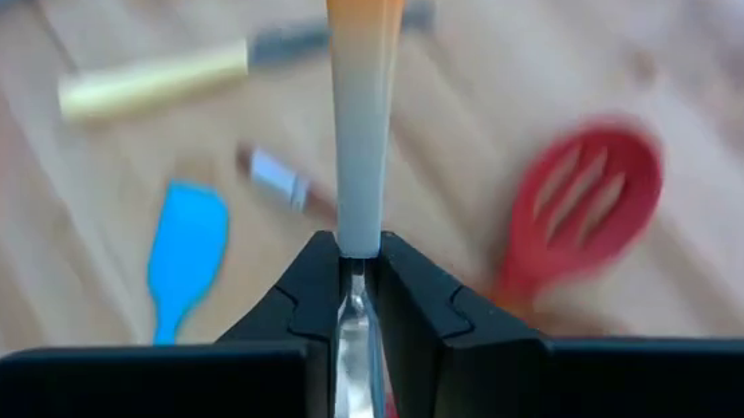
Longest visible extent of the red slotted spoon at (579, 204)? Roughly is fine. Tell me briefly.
Best guess, 104 mm.

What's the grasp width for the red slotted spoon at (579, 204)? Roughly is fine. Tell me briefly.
About 55 mm, judging by the image.

